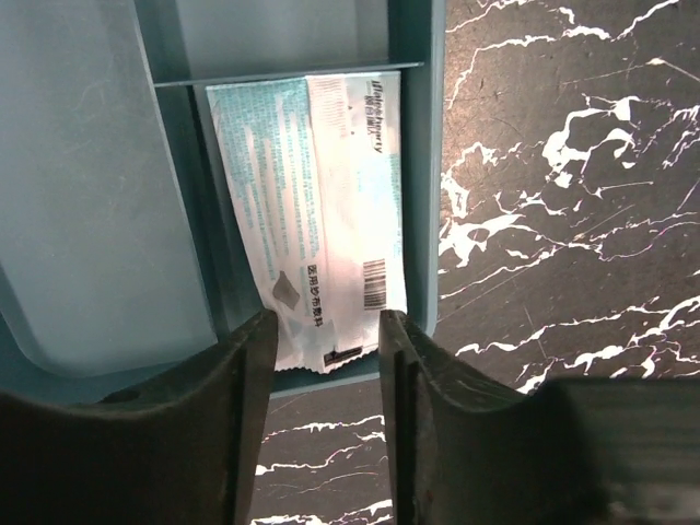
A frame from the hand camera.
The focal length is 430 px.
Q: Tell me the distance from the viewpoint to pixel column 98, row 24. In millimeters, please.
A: 121 millimeters
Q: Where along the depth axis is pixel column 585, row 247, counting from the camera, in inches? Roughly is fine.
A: 8 inches
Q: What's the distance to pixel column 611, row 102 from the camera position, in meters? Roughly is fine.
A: 0.17 meters
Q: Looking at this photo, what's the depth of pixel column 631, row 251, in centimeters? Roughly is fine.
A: 20 centimeters
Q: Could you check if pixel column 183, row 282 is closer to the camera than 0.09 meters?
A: no
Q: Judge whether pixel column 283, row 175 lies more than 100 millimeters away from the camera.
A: yes
